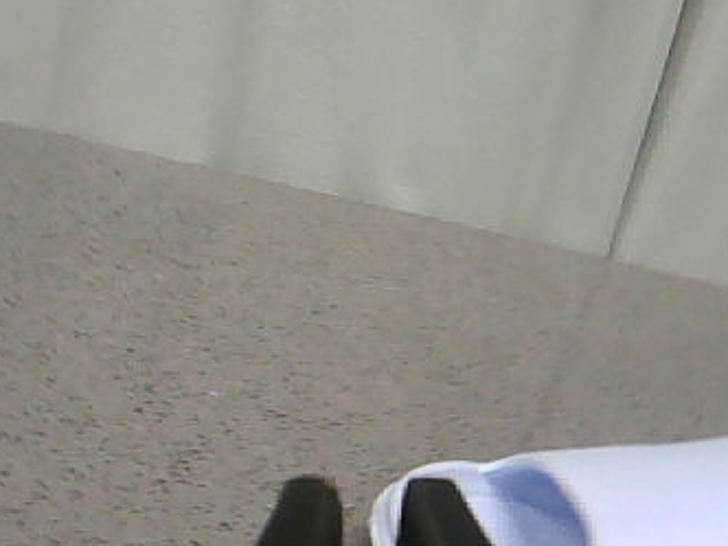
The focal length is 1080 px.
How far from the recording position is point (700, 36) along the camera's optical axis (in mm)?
638

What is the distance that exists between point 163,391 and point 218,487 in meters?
0.056

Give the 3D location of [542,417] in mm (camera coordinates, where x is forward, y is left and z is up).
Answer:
(428, -71, -57)

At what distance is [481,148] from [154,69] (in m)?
0.197

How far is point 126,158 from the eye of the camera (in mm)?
596

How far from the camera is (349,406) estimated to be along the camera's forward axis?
39.0 centimetres

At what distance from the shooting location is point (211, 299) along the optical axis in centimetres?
44.8

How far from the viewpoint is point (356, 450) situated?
1.190ft

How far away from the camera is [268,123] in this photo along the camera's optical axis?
0.645 metres

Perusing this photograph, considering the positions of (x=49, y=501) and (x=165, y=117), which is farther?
(x=165, y=117)

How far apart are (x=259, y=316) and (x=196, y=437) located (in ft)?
0.355

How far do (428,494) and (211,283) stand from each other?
36.3 centimetres

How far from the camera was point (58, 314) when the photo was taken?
39.7cm

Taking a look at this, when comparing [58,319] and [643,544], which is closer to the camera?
[643,544]

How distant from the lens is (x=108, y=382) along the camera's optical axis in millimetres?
359

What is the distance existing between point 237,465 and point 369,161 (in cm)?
34.5

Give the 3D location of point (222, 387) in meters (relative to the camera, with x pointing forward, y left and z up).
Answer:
(0.377, 0.049, -0.040)

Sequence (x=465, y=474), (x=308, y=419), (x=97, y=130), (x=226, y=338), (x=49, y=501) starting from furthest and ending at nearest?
(x=97, y=130) → (x=226, y=338) → (x=308, y=419) → (x=465, y=474) → (x=49, y=501)

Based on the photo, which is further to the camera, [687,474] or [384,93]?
[384,93]

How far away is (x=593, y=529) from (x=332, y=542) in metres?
0.188

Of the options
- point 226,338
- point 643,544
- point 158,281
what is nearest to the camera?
point 643,544

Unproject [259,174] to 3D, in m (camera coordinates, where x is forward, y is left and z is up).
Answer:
(0.649, 0.063, 0.060)

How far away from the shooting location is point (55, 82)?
1.965 ft
